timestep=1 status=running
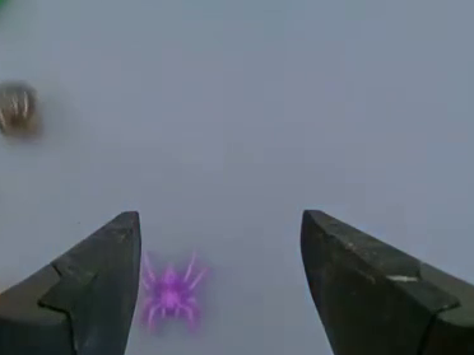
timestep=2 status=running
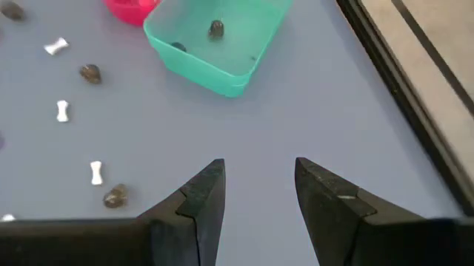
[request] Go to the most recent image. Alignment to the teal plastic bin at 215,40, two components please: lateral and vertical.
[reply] Just 3.8cm left and 6.0cm up.
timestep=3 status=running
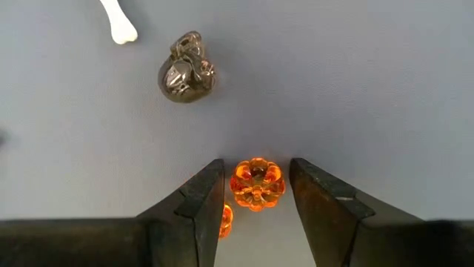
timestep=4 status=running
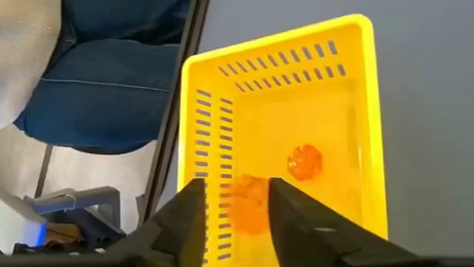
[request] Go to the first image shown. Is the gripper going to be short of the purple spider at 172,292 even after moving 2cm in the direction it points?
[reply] Yep.
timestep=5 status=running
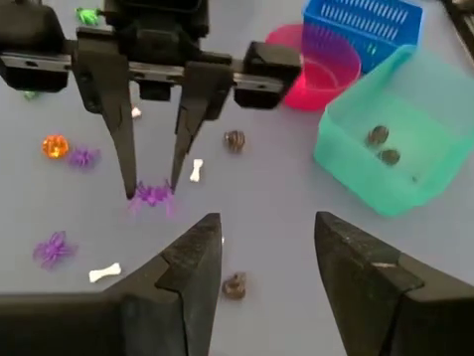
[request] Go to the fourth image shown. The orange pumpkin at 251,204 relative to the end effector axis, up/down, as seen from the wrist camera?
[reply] Shift 6.2cm down to line up.
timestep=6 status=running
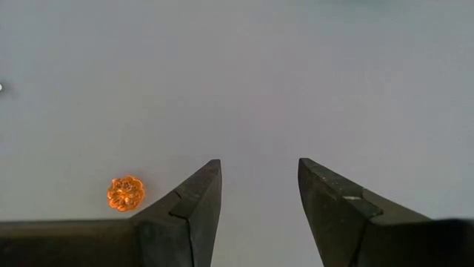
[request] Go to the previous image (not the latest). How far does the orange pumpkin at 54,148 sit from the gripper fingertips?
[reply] The gap is 29.0cm.
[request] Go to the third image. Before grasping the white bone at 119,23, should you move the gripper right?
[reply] Nope.
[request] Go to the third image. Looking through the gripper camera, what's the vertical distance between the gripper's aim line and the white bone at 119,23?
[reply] 6.2cm up in the tool frame.
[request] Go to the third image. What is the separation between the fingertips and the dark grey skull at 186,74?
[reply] Close to 5.6cm.
